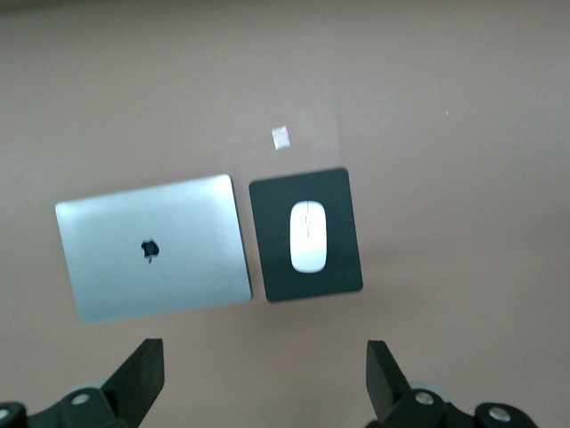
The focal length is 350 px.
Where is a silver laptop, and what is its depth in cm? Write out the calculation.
Position in the image: (153, 250)
Edges: (67, 266), (240, 236)
Apparent size = √((240 - 67)² + (266 - 236)²) = 176 px
Actual size ≈ 30.6 cm
Depth = focal length · actual size / apparent size = 350 · 30.6 / 176 = 60.9 cm
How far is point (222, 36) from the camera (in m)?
0.547
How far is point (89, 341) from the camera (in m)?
0.609
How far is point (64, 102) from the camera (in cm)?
57.0
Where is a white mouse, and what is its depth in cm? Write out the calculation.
Position in the image: (307, 226)
Edges: (308, 201), (308, 272)
Apparent size = 272 - 201 = 71 px
Actual size ≈ 11.6 cm
Depth = focal length · actual size / apparent size = 350 · 11.6 / 71 = 57.2 cm
